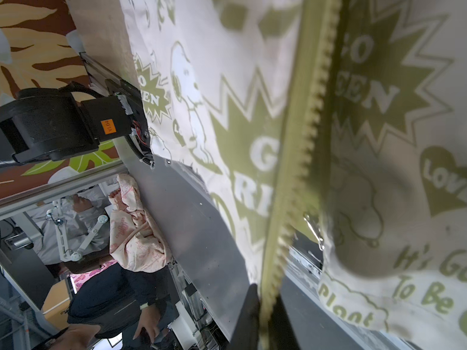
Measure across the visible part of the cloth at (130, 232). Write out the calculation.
Real span: about 27.1 cm
Edges: (112, 196), (150, 272)
Span in pixels = sqrt((150 - 112)^2 + (272 - 196)^2) = 85 px
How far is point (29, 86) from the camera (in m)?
0.461
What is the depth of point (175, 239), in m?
0.534
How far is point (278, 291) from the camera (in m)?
0.077
